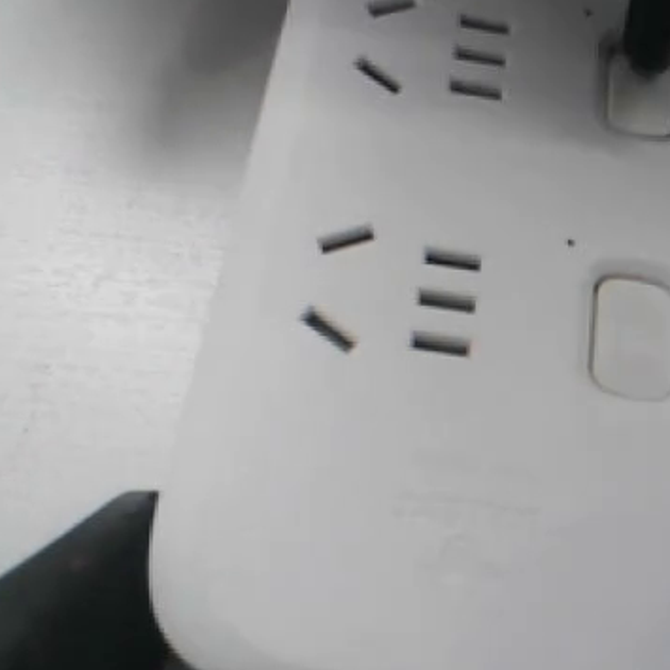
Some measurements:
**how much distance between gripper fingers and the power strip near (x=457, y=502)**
The gap is 18 millimeters.

